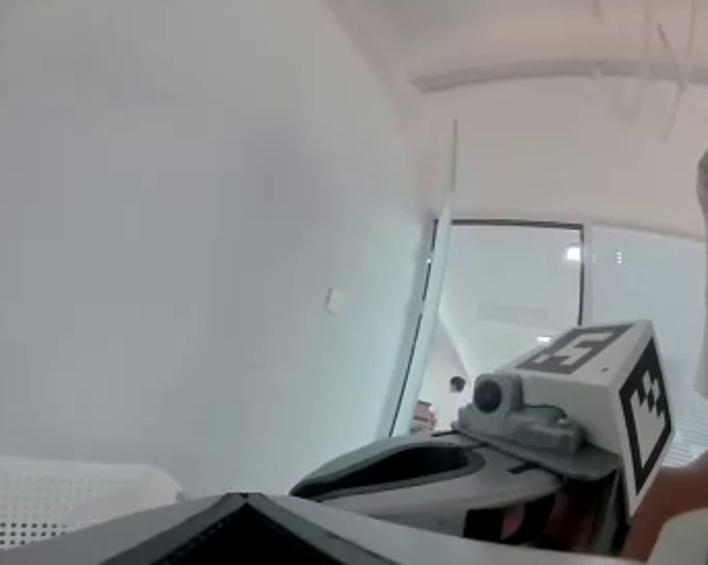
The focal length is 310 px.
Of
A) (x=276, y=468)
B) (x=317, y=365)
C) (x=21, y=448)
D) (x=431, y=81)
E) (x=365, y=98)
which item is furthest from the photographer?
(x=431, y=81)

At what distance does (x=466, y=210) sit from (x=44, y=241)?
2.193 meters

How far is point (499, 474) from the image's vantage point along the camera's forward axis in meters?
0.120

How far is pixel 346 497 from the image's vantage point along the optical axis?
108 millimetres

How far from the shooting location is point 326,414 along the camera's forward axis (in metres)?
1.161

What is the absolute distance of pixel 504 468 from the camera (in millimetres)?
125

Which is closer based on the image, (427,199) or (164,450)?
(164,450)

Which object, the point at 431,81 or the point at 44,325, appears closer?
the point at 44,325

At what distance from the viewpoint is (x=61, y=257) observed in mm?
387

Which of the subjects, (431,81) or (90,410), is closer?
(90,410)

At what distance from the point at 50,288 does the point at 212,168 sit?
460 millimetres

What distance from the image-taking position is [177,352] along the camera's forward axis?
0.598m

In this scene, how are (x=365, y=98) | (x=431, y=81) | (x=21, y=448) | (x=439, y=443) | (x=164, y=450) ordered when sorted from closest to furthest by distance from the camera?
(x=439, y=443) < (x=21, y=448) < (x=164, y=450) < (x=365, y=98) < (x=431, y=81)

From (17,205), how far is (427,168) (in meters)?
2.262

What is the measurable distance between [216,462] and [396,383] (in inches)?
49.60

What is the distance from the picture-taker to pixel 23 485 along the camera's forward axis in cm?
20.3

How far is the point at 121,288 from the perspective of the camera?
0.488 metres

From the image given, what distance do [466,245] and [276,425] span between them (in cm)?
192.8

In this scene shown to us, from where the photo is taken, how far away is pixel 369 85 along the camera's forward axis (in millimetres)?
1455

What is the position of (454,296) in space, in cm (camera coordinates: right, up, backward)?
(93.2, -11.9, -303.1)

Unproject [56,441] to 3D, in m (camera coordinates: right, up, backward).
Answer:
(-0.521, -0.283, -0.343)

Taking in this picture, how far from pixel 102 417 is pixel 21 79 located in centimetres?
66.9

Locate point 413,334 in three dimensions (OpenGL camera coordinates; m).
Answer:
(0.359, -0.302, -1.934)
